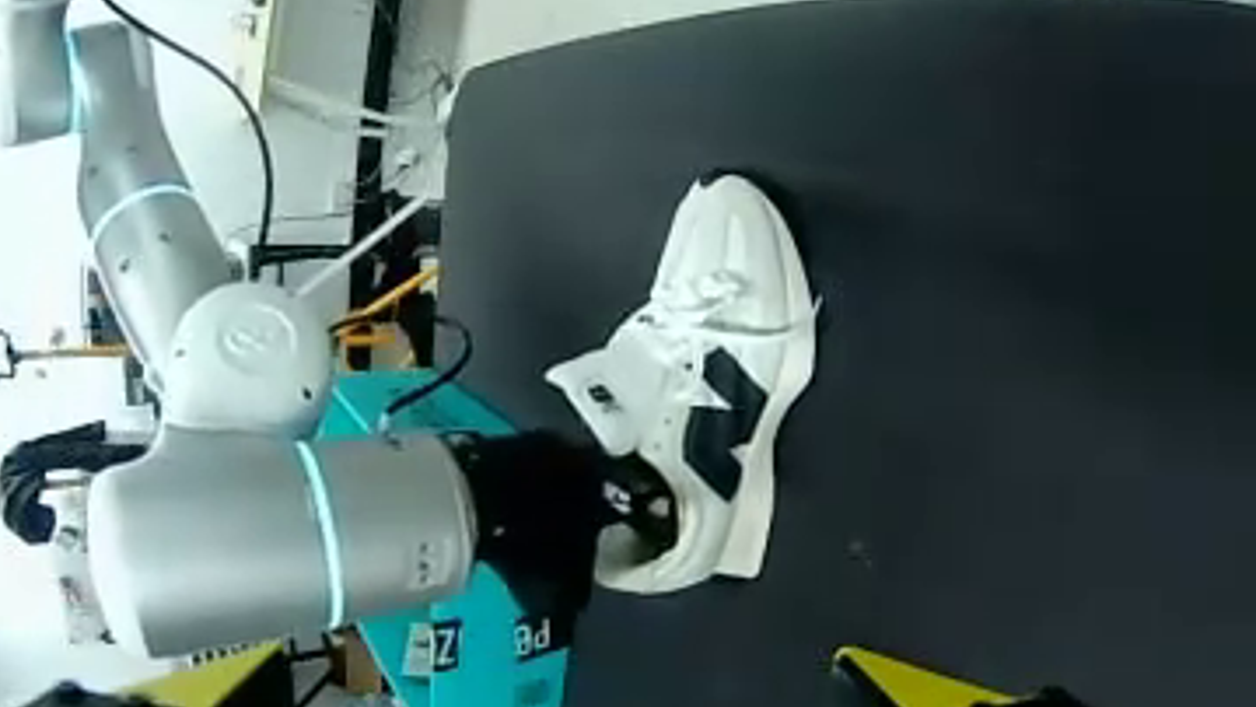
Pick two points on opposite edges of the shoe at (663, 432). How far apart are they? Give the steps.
Physical span ≈ 28.5 cm
Edge pixels: (622, 591), (731, 178)
Span in pixels = √((731 - 622)² + (591 - 178)²) = 427 px
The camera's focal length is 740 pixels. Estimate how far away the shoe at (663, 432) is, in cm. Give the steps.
Depth = focal length × physical span / span in pixels = 740 × 28.5 / 427 = 49.4 cm
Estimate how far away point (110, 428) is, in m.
2.77
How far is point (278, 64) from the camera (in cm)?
292.2
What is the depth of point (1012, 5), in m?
0.30
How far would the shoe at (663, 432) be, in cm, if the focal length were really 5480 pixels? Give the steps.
Depth = focal length × physical span / span in pixels = 5480 × 28.5 / 427 = 365.8 cm
